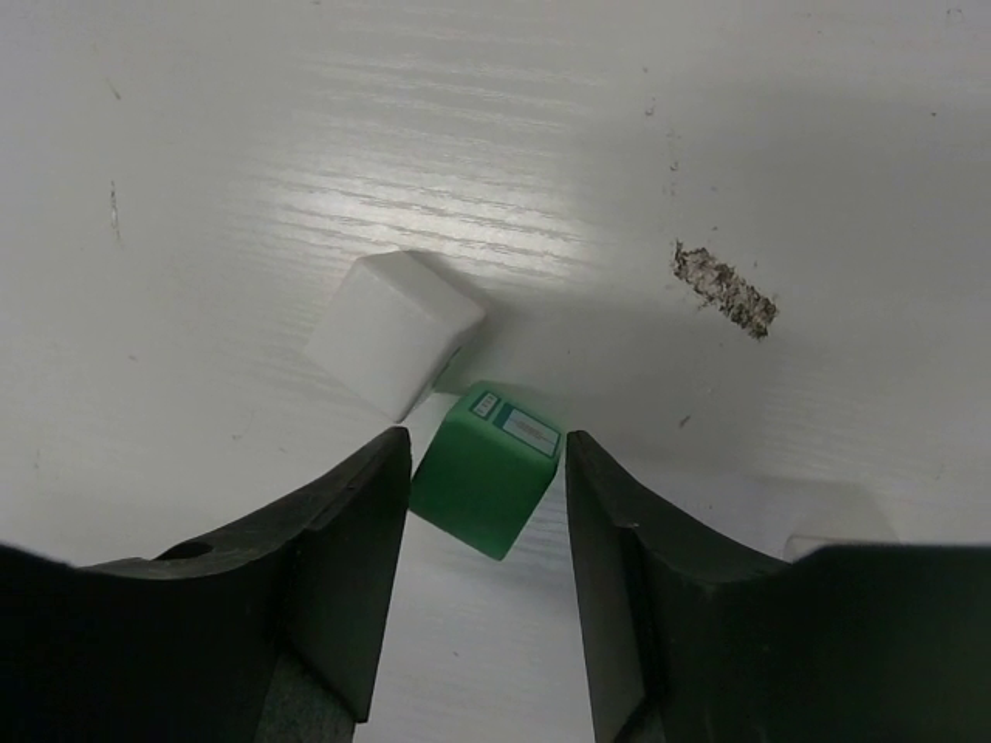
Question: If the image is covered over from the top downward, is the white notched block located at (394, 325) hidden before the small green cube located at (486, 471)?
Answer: Yes

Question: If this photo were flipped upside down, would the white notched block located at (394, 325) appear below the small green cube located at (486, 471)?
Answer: Yes

